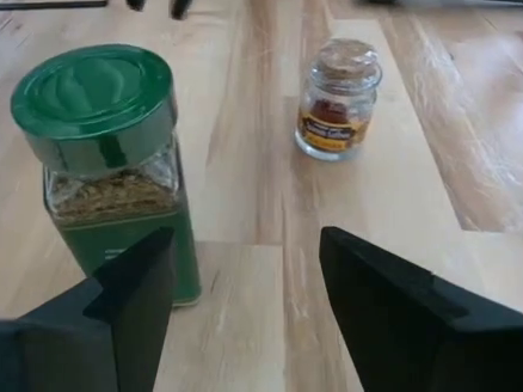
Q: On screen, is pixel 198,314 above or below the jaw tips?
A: Below
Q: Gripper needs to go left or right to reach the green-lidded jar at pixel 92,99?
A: Left
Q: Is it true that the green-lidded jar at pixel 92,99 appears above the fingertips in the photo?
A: Yes
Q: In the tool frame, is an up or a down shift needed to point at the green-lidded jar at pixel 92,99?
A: Up
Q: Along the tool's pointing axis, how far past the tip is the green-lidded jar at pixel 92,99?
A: About 0.6 cm
